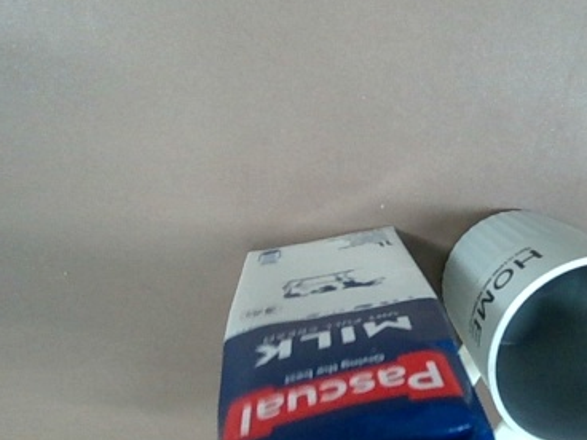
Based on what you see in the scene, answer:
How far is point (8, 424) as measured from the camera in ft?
1.055

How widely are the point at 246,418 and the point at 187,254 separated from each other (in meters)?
0.165

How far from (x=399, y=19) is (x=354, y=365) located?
7.11 inches

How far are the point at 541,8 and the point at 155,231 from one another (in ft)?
0.677

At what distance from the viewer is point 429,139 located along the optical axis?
292mm

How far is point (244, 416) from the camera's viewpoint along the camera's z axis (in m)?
0.147

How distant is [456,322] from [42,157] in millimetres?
199

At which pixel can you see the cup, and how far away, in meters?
[578,349], 0.269 meters

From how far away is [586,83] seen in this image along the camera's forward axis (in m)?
0.285

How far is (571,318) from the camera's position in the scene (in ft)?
0.922

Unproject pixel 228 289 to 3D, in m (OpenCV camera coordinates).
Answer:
(-0.031, 0.034, 0.307)

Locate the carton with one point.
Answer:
(338, 365)

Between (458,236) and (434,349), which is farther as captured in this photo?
(458,236)

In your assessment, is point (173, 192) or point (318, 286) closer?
point (318, 286)

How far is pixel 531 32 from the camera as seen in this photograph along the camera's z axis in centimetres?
28.1

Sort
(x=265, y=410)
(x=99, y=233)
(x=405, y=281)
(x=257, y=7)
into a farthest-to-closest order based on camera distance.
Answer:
(x=99, y=233), (x=257, y=7), (x=405, y=281), (x=265, y=410)

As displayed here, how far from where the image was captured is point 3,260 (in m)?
0.305

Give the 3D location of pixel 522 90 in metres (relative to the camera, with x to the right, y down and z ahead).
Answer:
(0.108, -0.062, 0.287)

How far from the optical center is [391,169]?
29.4 cm
